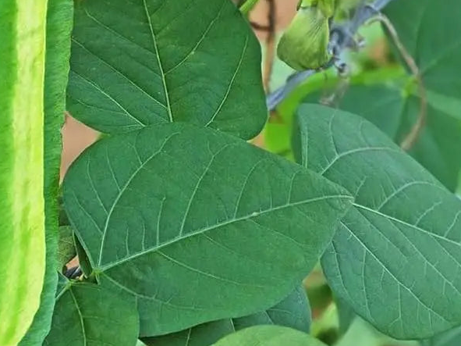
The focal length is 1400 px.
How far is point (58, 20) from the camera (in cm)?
41.5
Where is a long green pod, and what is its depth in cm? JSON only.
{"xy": [8, 132], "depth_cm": 41.1}
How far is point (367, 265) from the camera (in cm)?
45.9
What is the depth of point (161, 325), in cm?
42.2
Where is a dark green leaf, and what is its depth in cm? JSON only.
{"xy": [196, 222], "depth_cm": 43.4}
